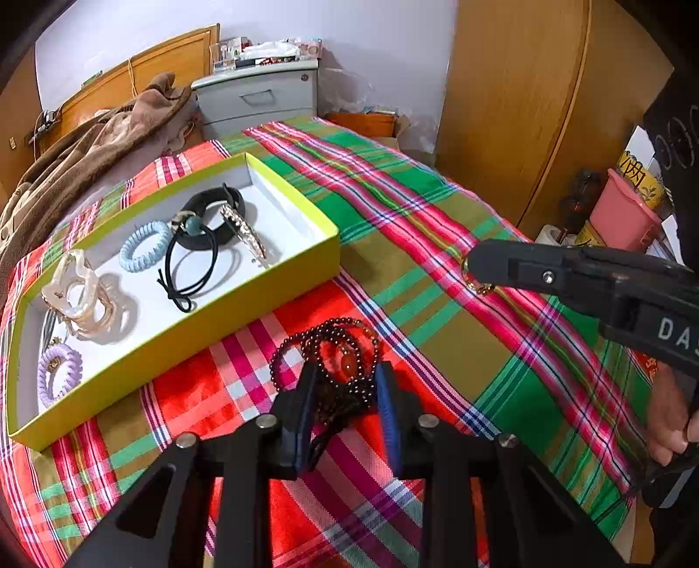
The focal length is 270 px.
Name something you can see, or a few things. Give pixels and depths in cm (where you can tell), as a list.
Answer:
- plaid blanket [437,341]: 14.3 cm
- wooden wardrobe [524,109]: 50.7 cm
- dark red bead necklace [332,350]
- yellow-green box [245,297]: 12.5 cm
- small gold ring [472,282]
- pink bin [621,214]

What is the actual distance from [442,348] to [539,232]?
83.9 cm

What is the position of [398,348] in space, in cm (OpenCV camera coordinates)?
(2.8, 2.5, 14.1)

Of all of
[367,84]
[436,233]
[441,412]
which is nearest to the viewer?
[441,412]

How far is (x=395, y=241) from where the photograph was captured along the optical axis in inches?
7.37

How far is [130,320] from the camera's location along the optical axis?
137 mm

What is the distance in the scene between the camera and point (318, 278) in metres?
0.15

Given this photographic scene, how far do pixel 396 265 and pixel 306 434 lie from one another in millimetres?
124

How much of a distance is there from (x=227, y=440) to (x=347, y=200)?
0.630 feet

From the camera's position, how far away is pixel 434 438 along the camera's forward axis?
0.230ft

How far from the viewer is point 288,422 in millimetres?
80

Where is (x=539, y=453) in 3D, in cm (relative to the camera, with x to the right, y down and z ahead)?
(10.5, 8.3, 9.9)

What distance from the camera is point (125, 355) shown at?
0.301ft

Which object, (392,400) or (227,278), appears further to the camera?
(227,278)

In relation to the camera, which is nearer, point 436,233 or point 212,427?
point 212,427

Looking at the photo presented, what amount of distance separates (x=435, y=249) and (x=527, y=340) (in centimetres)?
9.2

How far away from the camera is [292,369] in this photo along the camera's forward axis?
131 millimetres

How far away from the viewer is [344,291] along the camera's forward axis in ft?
0.53
